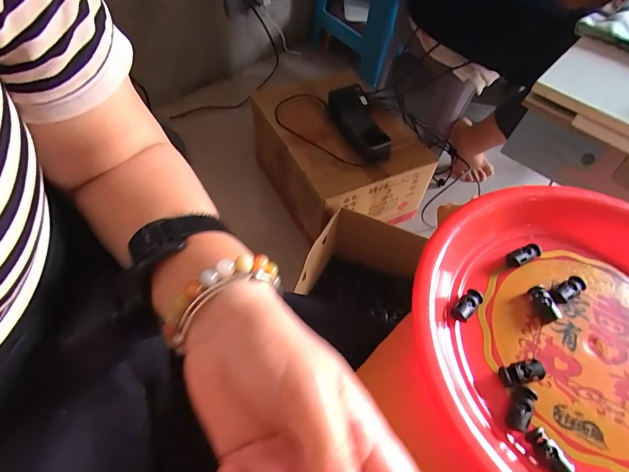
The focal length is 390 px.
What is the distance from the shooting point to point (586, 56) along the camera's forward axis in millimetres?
479

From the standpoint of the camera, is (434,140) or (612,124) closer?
(612,124)

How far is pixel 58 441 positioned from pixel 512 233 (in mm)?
362

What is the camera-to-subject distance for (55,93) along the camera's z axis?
0.197 m

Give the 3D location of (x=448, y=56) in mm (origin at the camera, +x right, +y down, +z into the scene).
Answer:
(289, -387, 829)

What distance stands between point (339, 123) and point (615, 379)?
713 mm

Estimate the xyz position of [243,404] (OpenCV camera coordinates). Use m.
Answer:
(-0.032, 0.077, 0.175)

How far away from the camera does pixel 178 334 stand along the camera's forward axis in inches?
8.08

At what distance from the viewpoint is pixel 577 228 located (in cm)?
32.5

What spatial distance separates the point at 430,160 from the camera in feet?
2.691

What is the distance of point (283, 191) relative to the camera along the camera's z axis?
895mm

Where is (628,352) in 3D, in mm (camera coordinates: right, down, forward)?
(224, 83, 275)

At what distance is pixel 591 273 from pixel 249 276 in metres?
0.276

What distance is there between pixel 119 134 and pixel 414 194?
2.304ft

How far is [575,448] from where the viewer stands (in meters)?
0.240

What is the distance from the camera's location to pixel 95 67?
208 mm

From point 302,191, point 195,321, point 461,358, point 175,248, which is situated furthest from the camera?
point 302,191

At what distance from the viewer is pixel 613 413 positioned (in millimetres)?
250

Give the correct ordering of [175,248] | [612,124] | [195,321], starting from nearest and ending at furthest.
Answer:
[195,321] → [175,248] → [612,124]

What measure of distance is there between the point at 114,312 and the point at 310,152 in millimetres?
618

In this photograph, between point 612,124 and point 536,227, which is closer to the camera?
point 536,227

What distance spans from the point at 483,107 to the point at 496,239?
45.00 inches

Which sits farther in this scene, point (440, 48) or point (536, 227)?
point (440, 48)
